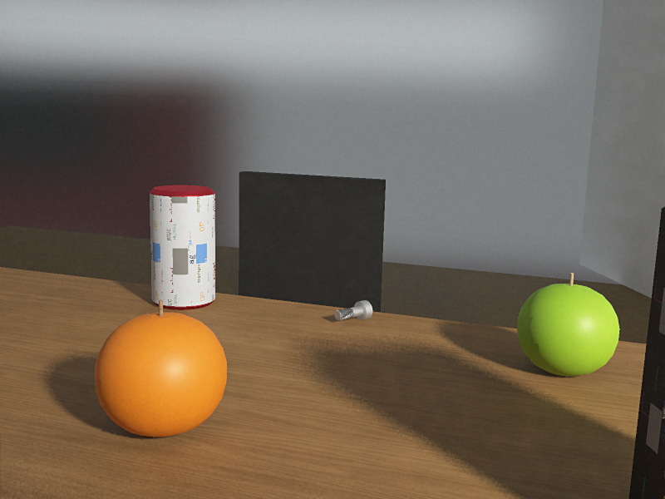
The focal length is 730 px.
From the lens, the bolt seen at (357, 311) is about 72.1 cm away.
The actual distance between the bolt seen at (357, 311) and the spot at (76, 382) is close to 27.9 cm.
In camera coordinates, the spot at (189, 448) has a depth of 44.9 cm.
With the spot at (131, 429) set to zero depth, the can seen at (183, 246) sits at 29.0 cm.
The image puts the spot at (76, 382) at a depth of 55.1 cm.
The spot at (16, 472) has a depth from the camera of 41.5 cm.
